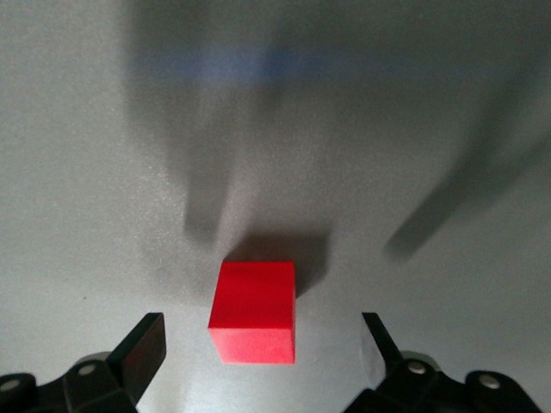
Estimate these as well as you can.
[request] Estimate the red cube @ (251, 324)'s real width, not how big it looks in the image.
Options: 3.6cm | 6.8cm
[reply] 3.6cm
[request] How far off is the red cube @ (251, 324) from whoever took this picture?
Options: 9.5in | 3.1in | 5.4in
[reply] 5.4in
